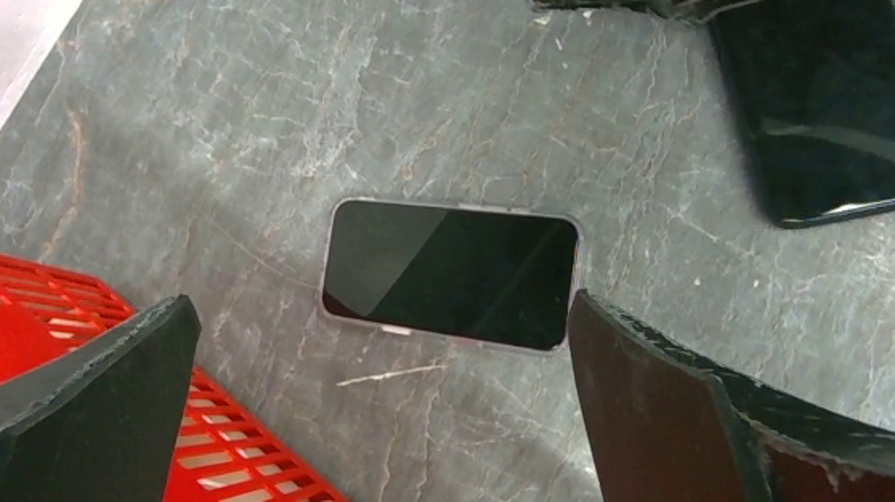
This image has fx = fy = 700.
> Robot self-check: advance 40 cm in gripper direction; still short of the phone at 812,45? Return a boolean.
false
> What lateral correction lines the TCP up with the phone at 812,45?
20.3 cm right
